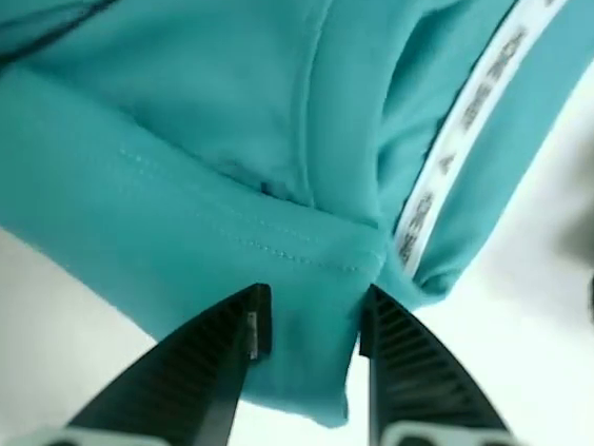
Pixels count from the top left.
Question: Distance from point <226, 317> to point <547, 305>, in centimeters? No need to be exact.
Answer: Best guess: 11cm.

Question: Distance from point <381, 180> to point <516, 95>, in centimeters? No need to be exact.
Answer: Best guess: 4cm.

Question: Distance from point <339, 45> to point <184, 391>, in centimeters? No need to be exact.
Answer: Best guess: 9cm.

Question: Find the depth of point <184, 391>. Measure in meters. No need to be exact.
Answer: I'd estimate 0.09m.

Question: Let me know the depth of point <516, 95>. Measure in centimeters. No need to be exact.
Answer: Estimated at 13cm.

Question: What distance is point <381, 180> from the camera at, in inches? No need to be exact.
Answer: The depth is 5in.

